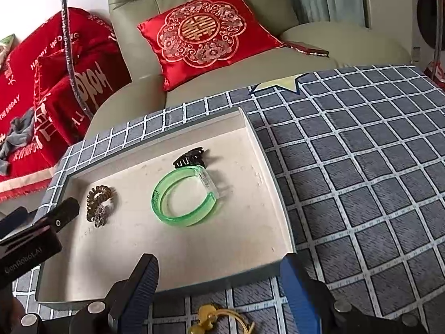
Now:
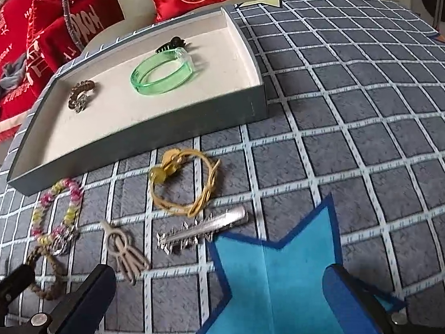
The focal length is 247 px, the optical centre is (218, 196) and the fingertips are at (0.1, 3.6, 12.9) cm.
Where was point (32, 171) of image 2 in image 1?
[58, 303]
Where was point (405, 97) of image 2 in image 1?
[426, 220]
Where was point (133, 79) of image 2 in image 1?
[153, 204]
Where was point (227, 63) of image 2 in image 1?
[251, 190]
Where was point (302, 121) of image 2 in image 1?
[329, 273]
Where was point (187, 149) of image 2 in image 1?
[222, 307]
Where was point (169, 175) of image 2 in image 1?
[207, 330]
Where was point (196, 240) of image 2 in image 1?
out of view
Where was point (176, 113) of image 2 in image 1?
[211, 281]
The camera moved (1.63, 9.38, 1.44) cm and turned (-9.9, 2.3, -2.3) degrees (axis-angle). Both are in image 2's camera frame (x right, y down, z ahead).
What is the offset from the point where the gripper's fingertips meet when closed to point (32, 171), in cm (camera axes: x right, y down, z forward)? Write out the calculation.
In image 1: (58, 303)
Lens distortion: too large to triangulate
Depth by eye ~ 19.7 cm
Right of the camera ~ -18.8 cm
Down from the camera ~ -2.6 cm
From the fingertips = (right, down, depth) - fingertips = (-18.8, -2.6, 19.7) - (0.1, 3.6, 12.9) = (-18.9, -6.2, 6.8) cm
If I closed now, would that point be between the fingertips? no
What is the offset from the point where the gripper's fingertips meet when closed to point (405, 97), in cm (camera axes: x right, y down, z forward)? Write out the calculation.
In image 1: (426, 220)
Lens distortion: too large to triangulate
Depth by eye ~ 16.9 cm
Right of the camera ~ 17.7 cm
Down from the camera ~ -9.4 cm
From the fingertips = (right, down, depth) - fingertips = (17.7, -9.4, 16.9) - (0.1, 3.6, 12.9) = (17.6, -13.0, 4.0) cm
If I closed now, would that point be between the fingertips? no
